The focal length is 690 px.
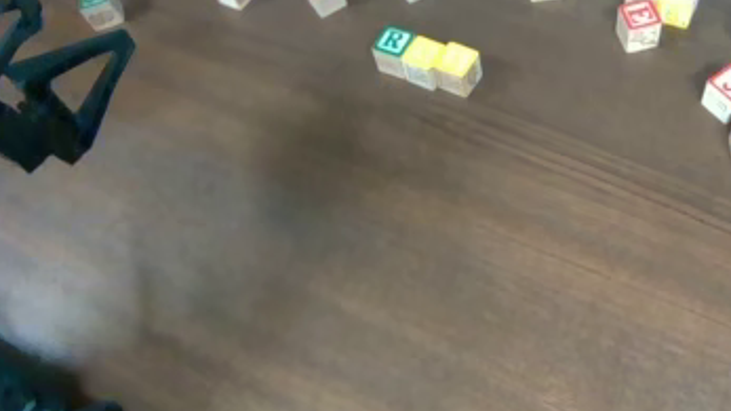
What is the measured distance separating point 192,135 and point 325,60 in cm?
14.0

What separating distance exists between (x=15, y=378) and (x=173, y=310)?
11.9 cm

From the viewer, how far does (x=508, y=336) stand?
0.50 m

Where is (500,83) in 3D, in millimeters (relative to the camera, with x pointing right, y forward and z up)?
(122, 603, 110)

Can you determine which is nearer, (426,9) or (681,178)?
(681,178)

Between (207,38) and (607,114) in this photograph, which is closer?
(607,114)

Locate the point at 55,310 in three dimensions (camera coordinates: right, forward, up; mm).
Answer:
(-248, 601, -86)

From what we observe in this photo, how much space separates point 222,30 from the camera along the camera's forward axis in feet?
2.33

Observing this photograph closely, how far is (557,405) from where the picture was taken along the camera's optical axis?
1.526ft

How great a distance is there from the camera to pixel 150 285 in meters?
0.59

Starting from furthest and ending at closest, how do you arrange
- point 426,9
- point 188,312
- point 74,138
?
point 426,9, point 188,312, point 74,138

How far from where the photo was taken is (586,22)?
2.010ft

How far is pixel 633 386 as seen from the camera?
18.01 inches

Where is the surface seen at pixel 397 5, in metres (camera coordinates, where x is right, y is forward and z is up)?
(0.033, 0.675, 0.198)

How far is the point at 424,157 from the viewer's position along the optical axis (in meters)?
0.59

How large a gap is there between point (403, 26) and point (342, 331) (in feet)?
0.99

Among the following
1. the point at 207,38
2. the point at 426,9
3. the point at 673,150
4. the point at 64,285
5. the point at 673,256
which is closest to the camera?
the point at 673,256

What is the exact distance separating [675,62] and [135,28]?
1.753 feet

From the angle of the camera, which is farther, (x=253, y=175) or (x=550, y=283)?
(x=253, y=175)

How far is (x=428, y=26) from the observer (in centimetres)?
65.2

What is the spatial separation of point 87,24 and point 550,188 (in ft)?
1.70

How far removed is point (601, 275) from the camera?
499 mm

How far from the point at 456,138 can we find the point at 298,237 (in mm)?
157
